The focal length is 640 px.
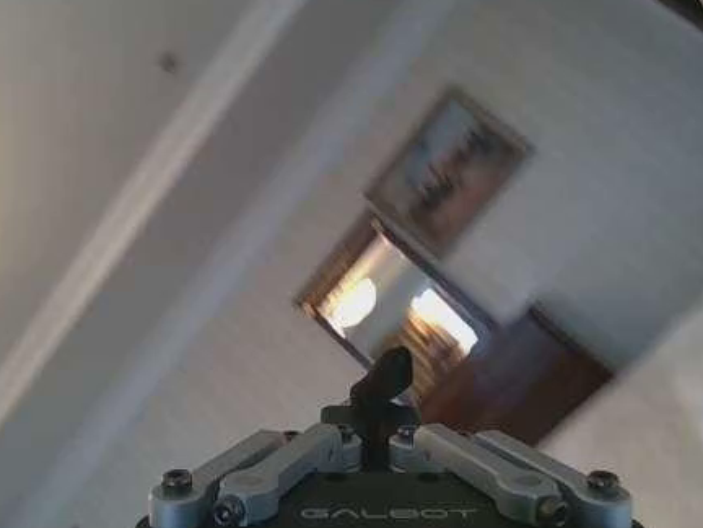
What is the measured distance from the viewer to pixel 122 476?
425.8cm

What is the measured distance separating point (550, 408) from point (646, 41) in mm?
1926

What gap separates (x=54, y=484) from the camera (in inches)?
168.25

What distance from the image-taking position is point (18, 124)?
7.380ft

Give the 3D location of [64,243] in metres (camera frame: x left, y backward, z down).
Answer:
(1.326, -2.907, -0.094)

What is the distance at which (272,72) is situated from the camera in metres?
3.06

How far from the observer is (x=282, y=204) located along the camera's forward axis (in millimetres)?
3888

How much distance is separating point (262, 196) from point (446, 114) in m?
1.17

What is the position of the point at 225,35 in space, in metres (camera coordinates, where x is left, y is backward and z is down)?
(0.557, -2.805, -1.009)

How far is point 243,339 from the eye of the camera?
3990 mm

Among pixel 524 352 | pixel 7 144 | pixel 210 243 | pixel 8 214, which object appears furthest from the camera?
pixel 210 243

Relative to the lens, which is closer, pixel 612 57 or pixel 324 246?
pixel 612 57

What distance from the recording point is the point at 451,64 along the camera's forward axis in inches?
142.07

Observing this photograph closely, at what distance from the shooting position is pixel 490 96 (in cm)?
353.9

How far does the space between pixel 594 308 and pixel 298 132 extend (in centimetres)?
188.5

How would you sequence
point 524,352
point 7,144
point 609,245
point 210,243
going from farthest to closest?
point 210,243
point 609,245
point 524,352
point 7,144

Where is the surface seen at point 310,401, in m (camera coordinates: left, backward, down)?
(0.252, -3.832, 0.828)

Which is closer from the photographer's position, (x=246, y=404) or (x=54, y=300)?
(x=54, y=300)

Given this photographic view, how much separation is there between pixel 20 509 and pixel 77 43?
3.46m

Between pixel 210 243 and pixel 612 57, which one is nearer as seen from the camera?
pixel 612 57

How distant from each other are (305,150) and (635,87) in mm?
1812

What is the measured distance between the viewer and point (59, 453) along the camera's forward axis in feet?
13.69

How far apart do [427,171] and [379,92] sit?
55.3 cm
